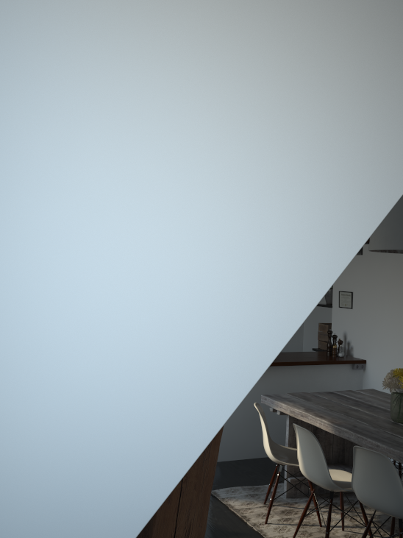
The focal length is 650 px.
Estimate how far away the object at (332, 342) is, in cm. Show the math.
Opposite edges: (329, 329), (329, 356)
Physical size ≈ 29.3 cm
Apparent size = 356 - 329 = 27 px
Distance from the camera = focal length * physical size / apparent size = 650 * 29.3 / 27 = 705.4 cm
